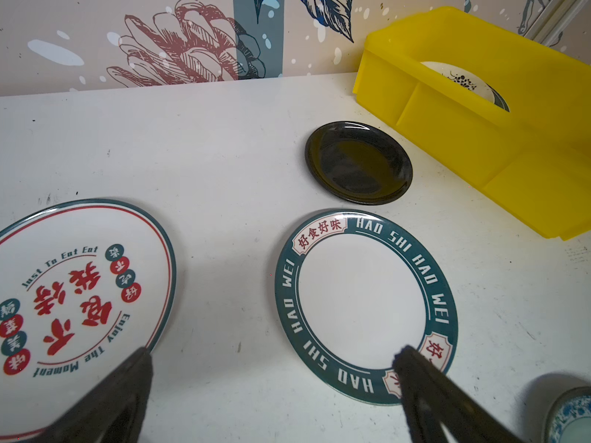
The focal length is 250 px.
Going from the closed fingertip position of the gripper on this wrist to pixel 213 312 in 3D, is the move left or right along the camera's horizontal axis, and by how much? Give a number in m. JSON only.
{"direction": "left", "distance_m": 0.072}

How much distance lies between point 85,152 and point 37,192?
74mm

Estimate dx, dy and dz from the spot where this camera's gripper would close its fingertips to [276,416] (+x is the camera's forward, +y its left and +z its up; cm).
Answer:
(11.4, 0.7, -10.2)

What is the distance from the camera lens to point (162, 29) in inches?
14.60

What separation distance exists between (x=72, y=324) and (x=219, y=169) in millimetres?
221

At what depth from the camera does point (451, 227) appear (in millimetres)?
338

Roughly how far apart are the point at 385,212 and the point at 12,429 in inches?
15.44

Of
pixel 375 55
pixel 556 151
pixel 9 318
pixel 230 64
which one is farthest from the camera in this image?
pixel 230 64

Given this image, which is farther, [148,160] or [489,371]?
[148,160]

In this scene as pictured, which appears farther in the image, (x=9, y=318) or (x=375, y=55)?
(x=375, y=55)

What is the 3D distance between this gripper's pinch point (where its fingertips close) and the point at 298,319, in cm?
15.5

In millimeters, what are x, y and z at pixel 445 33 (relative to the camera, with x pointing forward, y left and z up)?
(489, -279, 333)

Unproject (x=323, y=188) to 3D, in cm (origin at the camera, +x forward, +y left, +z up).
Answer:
(34.4, -3.6, 4.3)

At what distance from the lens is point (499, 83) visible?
47.7 cm

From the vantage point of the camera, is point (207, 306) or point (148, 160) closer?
point (207, 306)

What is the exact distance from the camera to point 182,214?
0.289 metres

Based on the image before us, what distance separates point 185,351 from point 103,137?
0.308 meters

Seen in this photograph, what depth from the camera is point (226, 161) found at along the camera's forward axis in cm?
34.2

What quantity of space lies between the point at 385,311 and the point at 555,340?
0.171 metres

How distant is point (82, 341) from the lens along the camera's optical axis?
0.672ft

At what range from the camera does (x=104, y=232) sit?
254 mm

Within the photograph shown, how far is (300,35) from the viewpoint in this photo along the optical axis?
0.447 m

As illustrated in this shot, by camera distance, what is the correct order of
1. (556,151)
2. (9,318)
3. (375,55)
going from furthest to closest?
1. (375,55)
2. (556,151)
3. (9,318)

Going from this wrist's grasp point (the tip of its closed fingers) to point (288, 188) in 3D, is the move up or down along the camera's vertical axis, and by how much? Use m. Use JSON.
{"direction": "up", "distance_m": 0.091}

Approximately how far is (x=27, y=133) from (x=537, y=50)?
2.570 feet

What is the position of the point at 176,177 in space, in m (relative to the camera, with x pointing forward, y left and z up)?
(0.316, 0.159, 0.055)

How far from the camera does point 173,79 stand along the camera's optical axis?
427mm
